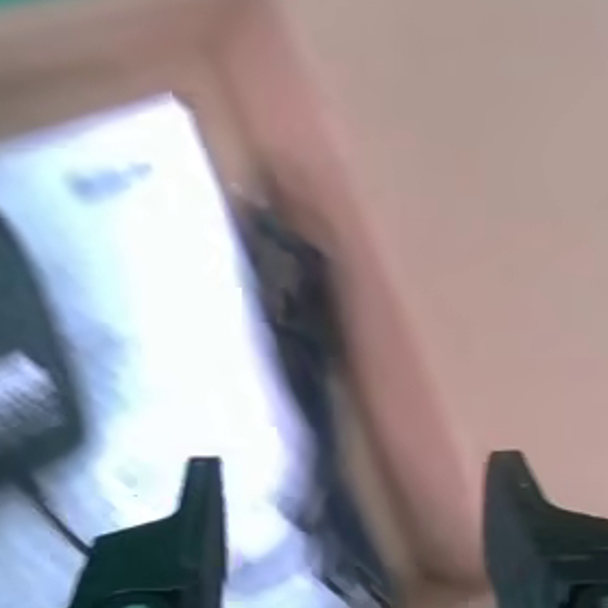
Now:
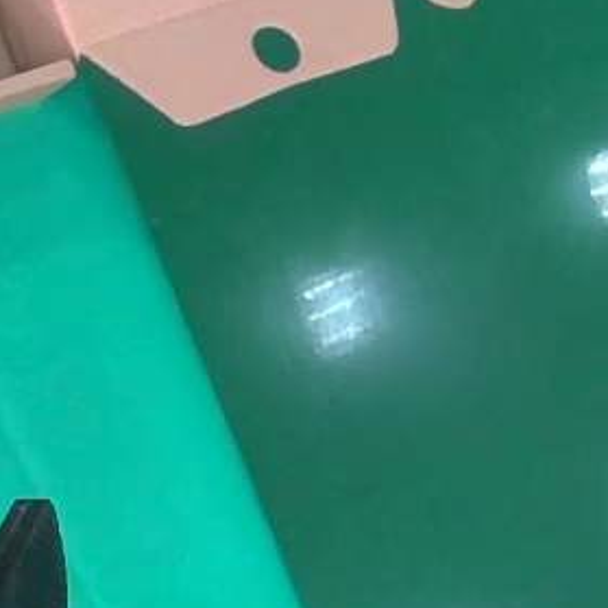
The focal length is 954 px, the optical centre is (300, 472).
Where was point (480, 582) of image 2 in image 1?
out of view
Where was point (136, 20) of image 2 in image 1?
hidden
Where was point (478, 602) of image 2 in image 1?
out of view
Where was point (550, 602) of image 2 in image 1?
out of view
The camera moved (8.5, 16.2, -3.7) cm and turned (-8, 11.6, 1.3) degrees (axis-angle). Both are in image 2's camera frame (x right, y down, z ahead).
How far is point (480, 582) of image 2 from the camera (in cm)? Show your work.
In image 1: out of view, so can't triangulate
Depth ≈ 59.1 cm
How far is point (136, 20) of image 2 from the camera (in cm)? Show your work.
In image 1: hidden, so can't triangulate
Depth ≈ 42.3 cm
